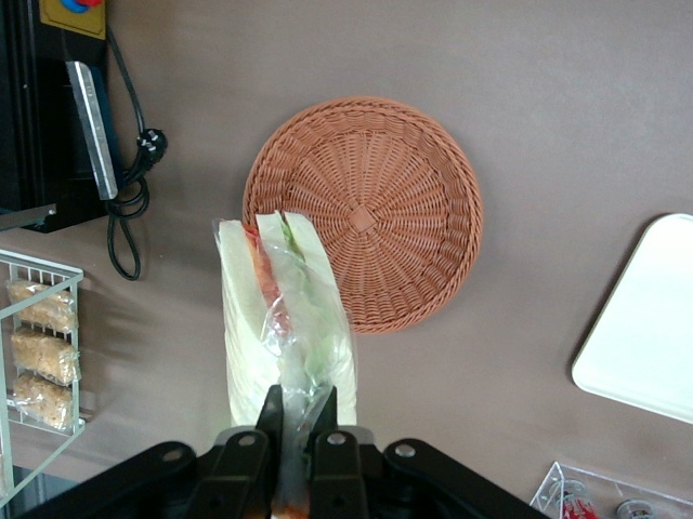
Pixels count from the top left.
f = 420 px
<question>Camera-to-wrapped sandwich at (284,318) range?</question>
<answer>It's about 7.2 in away.</answer>
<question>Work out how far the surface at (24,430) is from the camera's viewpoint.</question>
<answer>Its depth is about 31.3 in.</answer>
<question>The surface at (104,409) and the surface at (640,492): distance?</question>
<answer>approx 35.3 in</answer>
